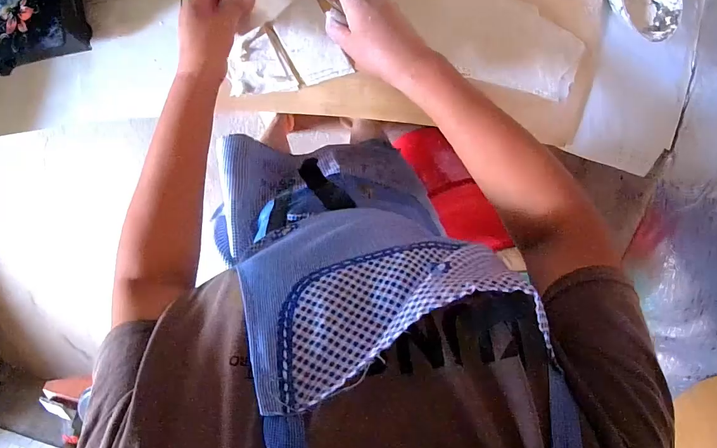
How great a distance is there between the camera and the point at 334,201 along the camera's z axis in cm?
50.7

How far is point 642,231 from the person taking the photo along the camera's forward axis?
2.309ft

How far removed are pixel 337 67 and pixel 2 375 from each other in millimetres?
2610

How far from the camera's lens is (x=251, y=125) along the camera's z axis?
128.6 cm

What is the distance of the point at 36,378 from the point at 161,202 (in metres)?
2.263

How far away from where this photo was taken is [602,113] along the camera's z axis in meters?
0.555

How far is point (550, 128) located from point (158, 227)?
572 mm

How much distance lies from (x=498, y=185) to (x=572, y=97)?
336 mm

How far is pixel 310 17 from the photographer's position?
1.408ft

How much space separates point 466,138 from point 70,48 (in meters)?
0.519

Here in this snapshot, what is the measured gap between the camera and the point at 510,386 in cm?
20.1

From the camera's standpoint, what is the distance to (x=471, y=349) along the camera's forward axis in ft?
0.723

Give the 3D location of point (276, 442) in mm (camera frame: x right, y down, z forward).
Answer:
(-39, 110, 171)

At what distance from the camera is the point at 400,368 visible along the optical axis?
0.218m

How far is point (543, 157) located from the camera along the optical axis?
31.9 centimetres

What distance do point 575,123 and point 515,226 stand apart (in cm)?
35.1

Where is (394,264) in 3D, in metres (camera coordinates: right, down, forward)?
(0.025, 0.028, 0.266)

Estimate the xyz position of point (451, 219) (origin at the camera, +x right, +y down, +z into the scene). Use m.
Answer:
(0.181, -0.009, 0.749)
